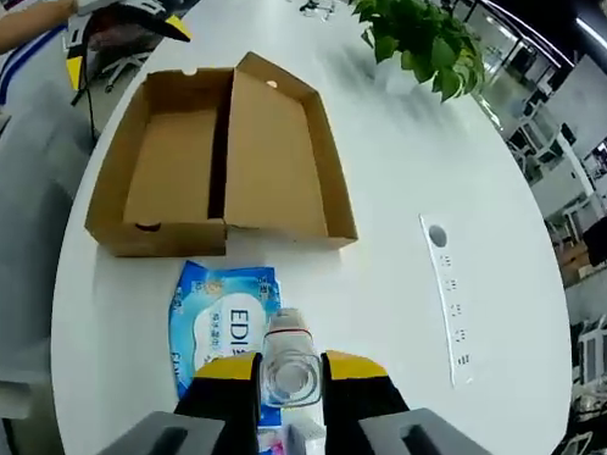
Q: Does point [140, 125] or point [88, 316] sit farther from the camera? Reply in plain English.
A: Point [140, 125] is deeper.
Q: Does point [226, 88] or point [401, 334] sit farther from the camera? Reply in plain English.
A: Point [226, 88] is deeper.
Q: Does point [249, 76] or point [363, 336] sit farther from the camera? Reply in plain English.
A: Point [249, 76] is deeper.
Q: What's the depth to point [329, 218]? Reply in plain English.
A: Around 34 centimeters.
Q: How far is point [249, 76] located from point [329, 218]? Reply in plain English.
A: My estimate is 27 centimeters.
